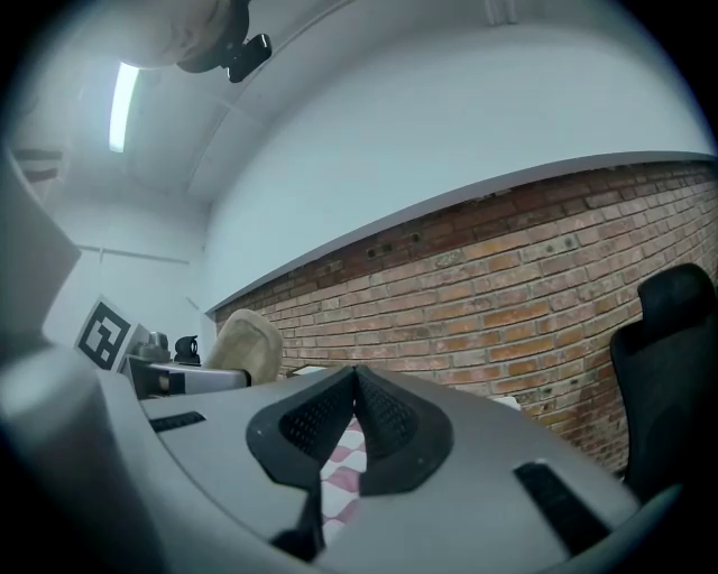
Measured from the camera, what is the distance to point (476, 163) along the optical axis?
0.387m

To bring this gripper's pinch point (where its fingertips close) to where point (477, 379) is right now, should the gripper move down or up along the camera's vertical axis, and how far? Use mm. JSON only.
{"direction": "down", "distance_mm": 261}

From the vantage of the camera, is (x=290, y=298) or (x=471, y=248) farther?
(x=290, y=298)

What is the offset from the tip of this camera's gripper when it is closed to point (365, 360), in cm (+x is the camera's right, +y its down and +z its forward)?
(2.6, 26.3, 57.9)

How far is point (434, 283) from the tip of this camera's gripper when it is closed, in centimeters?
54.2

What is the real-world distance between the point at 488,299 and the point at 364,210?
524 mm

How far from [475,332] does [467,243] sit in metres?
0.301

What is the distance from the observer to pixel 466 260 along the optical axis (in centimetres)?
52.2

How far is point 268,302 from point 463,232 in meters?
1.196

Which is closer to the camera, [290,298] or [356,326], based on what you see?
[356,326]

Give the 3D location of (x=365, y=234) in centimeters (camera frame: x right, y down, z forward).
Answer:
(1.8, -20.2, 65.5)

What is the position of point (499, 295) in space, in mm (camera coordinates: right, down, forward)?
(448, 30, 458)

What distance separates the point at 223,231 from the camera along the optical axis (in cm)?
144.3

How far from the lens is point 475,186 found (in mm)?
411

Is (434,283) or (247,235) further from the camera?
(247,235)

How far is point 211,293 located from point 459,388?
226.3 centimetres

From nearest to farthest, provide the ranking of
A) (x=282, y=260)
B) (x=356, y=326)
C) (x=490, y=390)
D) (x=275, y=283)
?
(x=490, y=390) < (x=356, y=326) < (x=282, y=260) < (x=275, y=283)

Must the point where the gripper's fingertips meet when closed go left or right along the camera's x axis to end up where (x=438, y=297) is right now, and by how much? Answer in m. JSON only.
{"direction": "right", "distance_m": 0.278}

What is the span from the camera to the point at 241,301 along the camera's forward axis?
1356 millimetres

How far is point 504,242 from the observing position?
0.457 meters

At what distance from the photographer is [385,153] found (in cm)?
54.8

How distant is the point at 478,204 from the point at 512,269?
10.08 inches

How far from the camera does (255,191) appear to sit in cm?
111.0

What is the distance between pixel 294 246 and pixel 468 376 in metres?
0.889

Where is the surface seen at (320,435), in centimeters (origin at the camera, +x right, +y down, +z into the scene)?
(-1.9, 7.1, 6.4)

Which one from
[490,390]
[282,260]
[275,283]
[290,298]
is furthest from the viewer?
[275,283]

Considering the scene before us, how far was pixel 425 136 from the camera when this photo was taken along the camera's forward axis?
0.469m
